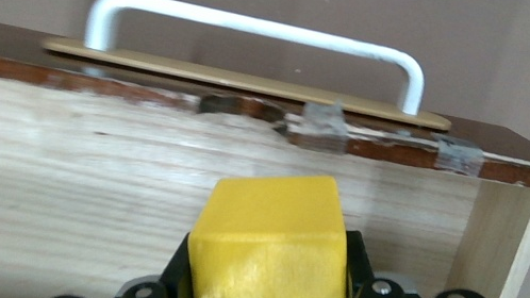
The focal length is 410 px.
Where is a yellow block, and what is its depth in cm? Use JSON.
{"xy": [268, 248], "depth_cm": 12.6}
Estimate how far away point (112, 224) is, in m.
0.253
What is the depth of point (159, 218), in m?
0.253
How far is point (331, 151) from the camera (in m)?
0.174
